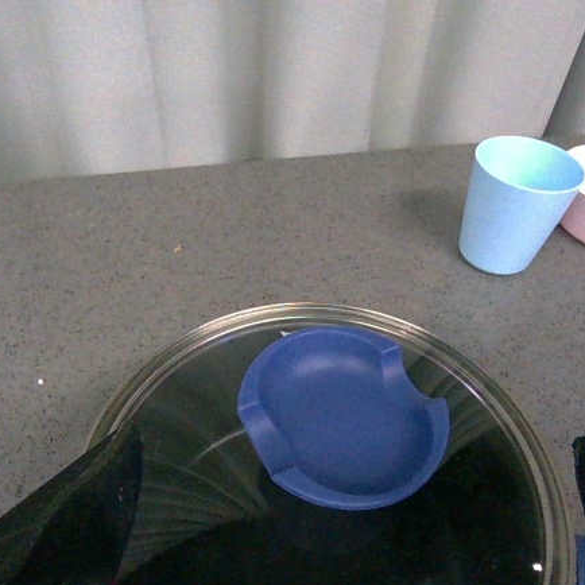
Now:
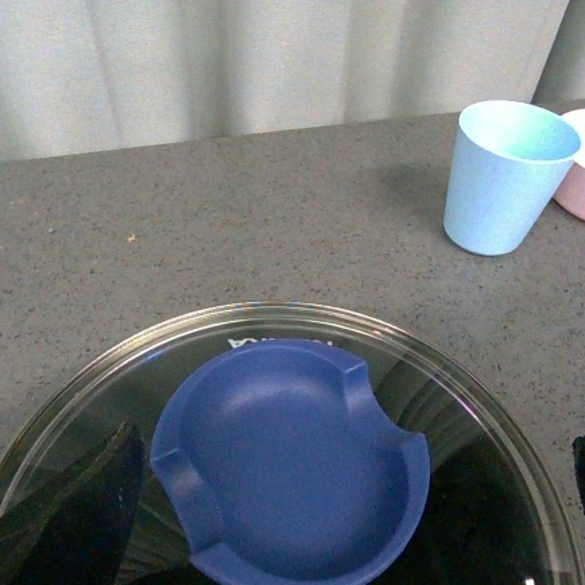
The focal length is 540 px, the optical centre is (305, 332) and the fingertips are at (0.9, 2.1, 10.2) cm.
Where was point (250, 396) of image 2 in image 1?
[309, 368]
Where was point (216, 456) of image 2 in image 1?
[284, 409]
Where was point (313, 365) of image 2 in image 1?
[358, 346]
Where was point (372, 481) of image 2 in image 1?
[404, 431]
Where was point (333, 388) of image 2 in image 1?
[373, 365]
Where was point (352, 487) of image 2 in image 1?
[388, 438]
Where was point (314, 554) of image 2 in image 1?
[358, 482]
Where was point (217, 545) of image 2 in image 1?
[289, 468]
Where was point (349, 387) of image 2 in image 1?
[386, 364]
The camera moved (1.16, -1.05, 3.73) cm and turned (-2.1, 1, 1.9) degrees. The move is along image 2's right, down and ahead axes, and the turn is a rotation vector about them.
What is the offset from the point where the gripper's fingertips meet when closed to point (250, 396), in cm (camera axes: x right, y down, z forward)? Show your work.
Same point in image 1: (309, 368)
Lens distortion: small
Corrected for the turn = (309, 368) rotated by (2.1, -1, -1.9) degrees = (300, 348)
Parallax in x = 300 - 250 = 50 px
Pixels from centre = 300 - 305 = -5 px
Depth = (focal length · move right - pixels from centre · move ahead) / parallax = (540 · 1.16 - (-5) · 3.73) / 50 = (626.4 - (-18.65)) / 50 = 645.05 / 50 = 12.9 cm
Right of the camera = (x - centre x) · depth / focal length = (250 - 305) · 12.9 / 540 = -1.3 cm
Down from the camera = (y - centre y) · depth / focal length = (396 - 332) · 12.9 / 540 = 1.5 cm
From the fingertips = (right, down, depth) - fingertips = (-1.3, 1.5, 12.9) - (0.9, 2.1, 10.2) = (-2.2, -0.6, 2.7) cm
Would closing now pinch that exact spot? no
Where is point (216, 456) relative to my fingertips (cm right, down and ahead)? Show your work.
Same point in image 1: (284, 409)
Lens distortion: small
Corrected for the turn = (284, 409) rotated by (2.1, -1, -1.9) degrees = (277, 390)
Parallax in y = 390 - 456 = -66 px
Pixels from centre = 390 - 332 = 58 px
Depth = (focal length · move down - pixels from centre · move ahead) / parallax = (540 · (-1.05) - 58 · 3.73) / (-66) = (-567 - 216.34) / (-66) = -783.34 / (-66) = 11.9 cm
Right of the camera = (x - centre x) · depth / focal length = (216 - 305) · 11.9 / 540 = -2.0 cm
Down from the camera = (y - centre y) · depth / focal length = (456 - 332) · 11.9 / 540 = 2.7 cm
From the fingertips = (right, down, depth) - fingertips = (-2.0, 2.7, 11.9) - (0.9, 2.1, 10.2) = (-2.9, 0.6, 1.7) cm
Would closing now pinch that exact spot? maybe
